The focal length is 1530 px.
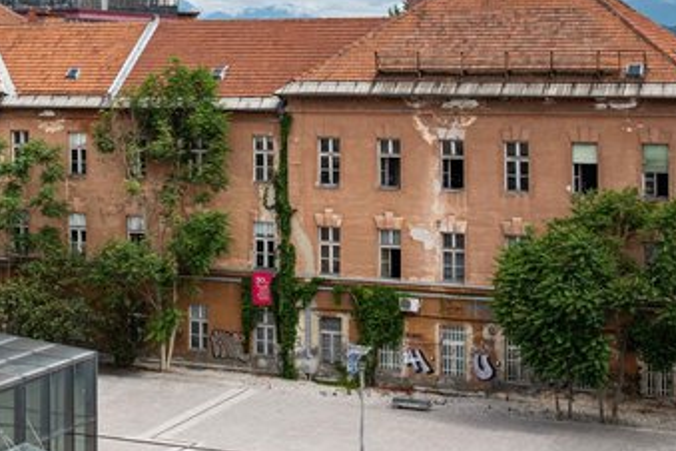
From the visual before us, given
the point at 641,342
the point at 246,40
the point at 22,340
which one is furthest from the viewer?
the point at 246,40

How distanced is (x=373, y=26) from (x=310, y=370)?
11.4 m

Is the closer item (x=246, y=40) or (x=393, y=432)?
(x=393, y=432)

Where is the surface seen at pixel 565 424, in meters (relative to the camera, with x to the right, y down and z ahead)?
(6.28, 5.50, 42.69)

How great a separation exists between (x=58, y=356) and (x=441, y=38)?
18049 millimetres

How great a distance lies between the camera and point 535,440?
4080cm

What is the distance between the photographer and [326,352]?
48.0 metres

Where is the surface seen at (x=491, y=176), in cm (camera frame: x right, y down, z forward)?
(454, -144, 4581)

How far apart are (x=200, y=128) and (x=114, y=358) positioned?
803cm

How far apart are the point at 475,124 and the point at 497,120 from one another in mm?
692

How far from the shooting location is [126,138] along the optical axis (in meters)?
49.6

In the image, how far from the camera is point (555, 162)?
45.1 metres

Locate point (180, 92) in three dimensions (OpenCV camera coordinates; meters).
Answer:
(-5.01, -4.22, 48.57)

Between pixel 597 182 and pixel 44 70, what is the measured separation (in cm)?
1977

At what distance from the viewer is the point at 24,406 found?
32.3 meters

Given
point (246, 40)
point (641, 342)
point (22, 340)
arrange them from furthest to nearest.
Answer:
point (246, 40) > point (641, 342) > point (22, 340)

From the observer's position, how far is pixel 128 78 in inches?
2017

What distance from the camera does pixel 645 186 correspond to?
44.3 meters

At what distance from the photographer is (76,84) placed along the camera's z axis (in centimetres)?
5157

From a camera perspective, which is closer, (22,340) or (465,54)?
(22,340)

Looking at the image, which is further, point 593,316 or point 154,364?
point 154,364

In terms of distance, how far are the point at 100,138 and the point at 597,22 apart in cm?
1623

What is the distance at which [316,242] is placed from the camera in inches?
1892
